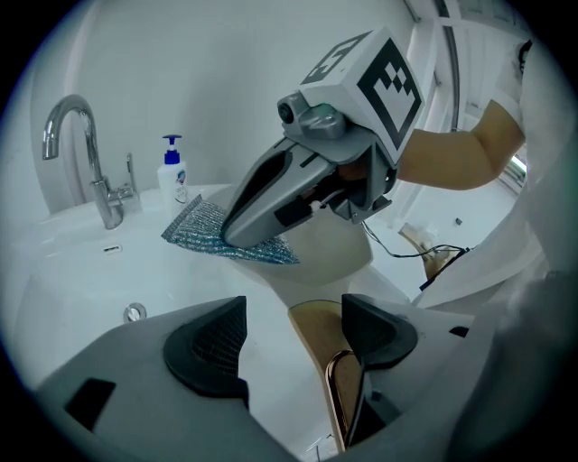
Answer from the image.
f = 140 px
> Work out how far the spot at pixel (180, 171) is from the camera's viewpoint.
0.215 m.
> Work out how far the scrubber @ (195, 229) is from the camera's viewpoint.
0.121 m.
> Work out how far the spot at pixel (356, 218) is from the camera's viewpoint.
0.148 m.
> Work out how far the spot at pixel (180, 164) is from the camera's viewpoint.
0.213 m.
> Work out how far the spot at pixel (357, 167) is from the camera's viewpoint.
0.102 m.
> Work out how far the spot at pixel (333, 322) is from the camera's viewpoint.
0.098 m.
